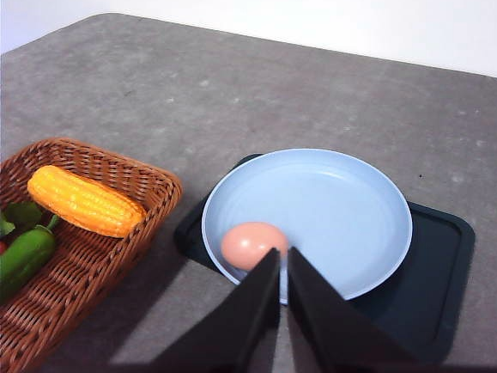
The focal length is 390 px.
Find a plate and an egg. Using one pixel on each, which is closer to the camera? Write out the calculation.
Plate: at (338, 209), depth ≈ 40.8 cm
Egg: at (245, 244), depth ≈ 33.3 cm
Depths: 33.3 < 40.8
Closer to the camera: egg
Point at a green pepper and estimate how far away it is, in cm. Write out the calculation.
Location: (31, 250)
Opposite edges: (11, 243), (38, 269)
Size in pixels = √((38 − 11)² + (269 − 243)²) = 37 px
Physical size ≈ 3.3 cm
Distance = focal length × physical size / size in pixels = 390 × 3.3 / 37 = 34.8 cm
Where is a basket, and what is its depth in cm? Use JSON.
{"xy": [87, 260], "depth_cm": 36.8}
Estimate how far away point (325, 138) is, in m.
0.522
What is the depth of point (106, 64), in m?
0.715
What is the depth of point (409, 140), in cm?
51.5
